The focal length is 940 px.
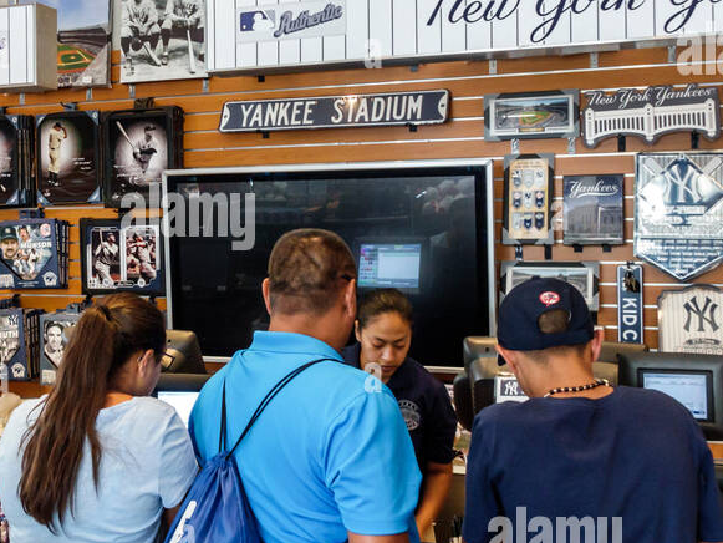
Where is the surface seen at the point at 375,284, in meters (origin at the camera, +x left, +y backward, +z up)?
(-0.05, -4.64, -0.06)

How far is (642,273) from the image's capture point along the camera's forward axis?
4.54m

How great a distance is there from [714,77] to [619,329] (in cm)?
116

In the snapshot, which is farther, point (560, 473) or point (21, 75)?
point (21, 75)

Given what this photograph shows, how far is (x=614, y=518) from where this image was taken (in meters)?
1.83

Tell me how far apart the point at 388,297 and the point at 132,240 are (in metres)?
2.25

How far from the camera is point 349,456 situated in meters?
1.81

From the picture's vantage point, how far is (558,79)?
4579mm

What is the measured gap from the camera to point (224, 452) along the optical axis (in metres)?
1.95

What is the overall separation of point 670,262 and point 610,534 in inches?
112

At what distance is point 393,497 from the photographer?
1.83 meters

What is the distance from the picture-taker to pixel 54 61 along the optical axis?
2886mm

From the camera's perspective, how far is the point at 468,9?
245cm

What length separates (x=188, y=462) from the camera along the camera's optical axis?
2.05 meters

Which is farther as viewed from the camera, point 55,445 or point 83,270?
point 83,270

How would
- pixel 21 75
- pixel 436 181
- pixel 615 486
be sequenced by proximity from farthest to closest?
pixel 436 181, pixel 21 75, pixel 615 486

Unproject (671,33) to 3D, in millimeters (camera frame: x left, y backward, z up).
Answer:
(-702, -2363, 553)

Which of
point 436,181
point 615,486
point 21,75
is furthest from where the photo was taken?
point 436,181

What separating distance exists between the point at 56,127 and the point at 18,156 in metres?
0.29

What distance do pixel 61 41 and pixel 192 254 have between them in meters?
1.41

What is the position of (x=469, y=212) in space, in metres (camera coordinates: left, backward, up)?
(-0.48, -4.53, 0.27)

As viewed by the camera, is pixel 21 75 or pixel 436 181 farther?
pixel 436 181

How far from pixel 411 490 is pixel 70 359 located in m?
0.80
